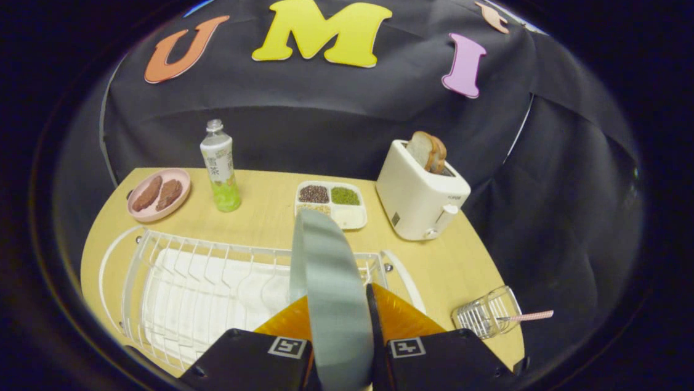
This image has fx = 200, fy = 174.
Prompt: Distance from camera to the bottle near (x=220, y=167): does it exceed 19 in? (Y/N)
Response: N.

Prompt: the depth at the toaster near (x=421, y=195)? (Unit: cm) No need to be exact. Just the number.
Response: 35

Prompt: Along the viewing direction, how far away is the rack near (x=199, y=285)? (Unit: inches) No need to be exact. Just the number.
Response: 9

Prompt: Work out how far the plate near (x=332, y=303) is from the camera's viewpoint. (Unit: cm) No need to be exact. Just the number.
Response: 8

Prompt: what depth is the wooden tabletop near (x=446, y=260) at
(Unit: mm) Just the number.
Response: 401

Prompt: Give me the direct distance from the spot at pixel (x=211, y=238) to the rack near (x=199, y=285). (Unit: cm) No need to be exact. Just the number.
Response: 12

